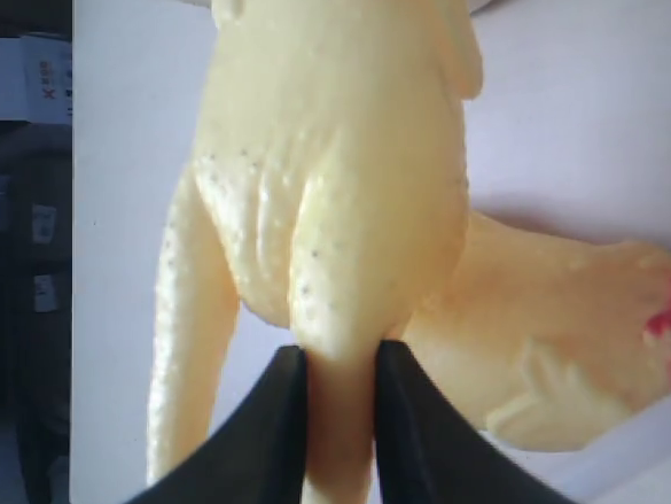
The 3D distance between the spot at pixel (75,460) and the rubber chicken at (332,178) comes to 80.2 centimeters.
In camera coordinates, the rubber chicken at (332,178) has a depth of 11.9 centimeters.
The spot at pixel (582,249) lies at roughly 20.4 centimeters from the camera.
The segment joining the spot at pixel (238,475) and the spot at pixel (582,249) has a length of 16.9 centimeters.
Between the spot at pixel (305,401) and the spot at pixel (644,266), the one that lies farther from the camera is the spot at pixel (644,266).
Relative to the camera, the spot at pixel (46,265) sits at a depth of 187.6 centimeters.
